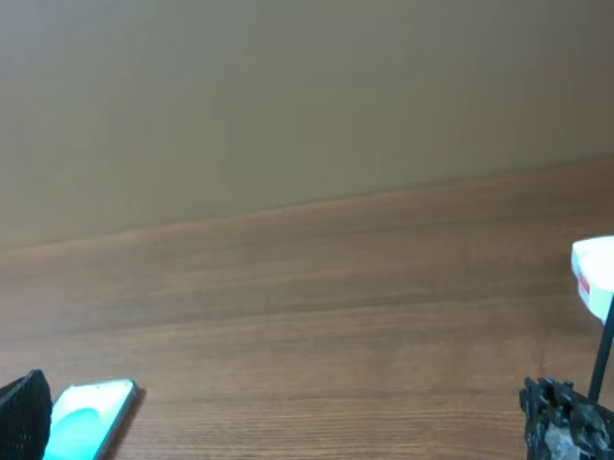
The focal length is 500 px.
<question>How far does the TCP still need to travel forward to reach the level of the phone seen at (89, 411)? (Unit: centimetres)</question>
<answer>20.8 cm</answer>
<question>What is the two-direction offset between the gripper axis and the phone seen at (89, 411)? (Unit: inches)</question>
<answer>Left: 6.1 in, down: 8.5 in</answer>
